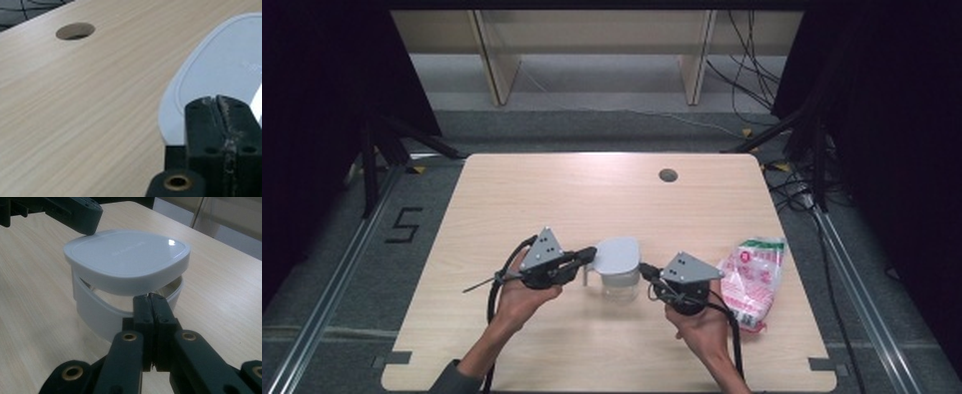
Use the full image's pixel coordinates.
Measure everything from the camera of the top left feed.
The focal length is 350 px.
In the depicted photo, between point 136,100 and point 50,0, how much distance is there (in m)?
1.991

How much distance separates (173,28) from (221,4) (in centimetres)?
10.0

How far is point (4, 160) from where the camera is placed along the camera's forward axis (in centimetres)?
28.9

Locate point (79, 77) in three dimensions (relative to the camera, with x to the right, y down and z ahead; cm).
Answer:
(-5.2, -2.2, 37.5)

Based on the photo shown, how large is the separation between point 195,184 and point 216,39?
0.108 meters

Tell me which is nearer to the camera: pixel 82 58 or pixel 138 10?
pixel 82 58

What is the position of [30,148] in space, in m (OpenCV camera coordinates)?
(-0.079, 0.040, 0.297)

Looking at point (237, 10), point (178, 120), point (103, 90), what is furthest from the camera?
point (237, 10)

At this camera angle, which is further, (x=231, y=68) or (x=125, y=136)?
(x=125, y=136)

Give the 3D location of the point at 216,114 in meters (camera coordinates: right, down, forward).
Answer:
(0.027, 0.005, 0.106)

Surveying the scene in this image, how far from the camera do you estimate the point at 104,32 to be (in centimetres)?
45.5

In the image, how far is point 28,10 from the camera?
86.83 inches

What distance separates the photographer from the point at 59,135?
12.03 inches

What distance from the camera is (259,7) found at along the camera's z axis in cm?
47.4

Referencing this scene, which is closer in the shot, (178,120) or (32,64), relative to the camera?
(178,120)

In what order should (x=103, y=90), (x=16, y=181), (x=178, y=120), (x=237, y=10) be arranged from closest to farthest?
1. (x=178, y=120)
2. (x=16, y=181)
3. (x=103, y=90)
4. (x=237, y=10)

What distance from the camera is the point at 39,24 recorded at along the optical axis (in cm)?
49.8

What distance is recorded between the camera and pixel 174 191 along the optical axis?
2.69 inches

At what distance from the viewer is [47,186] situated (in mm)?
262

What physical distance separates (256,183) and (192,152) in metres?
0.016

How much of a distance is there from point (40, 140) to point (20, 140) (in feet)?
0.059

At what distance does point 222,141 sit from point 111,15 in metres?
0.434

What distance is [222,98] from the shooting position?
12.0 centimetres
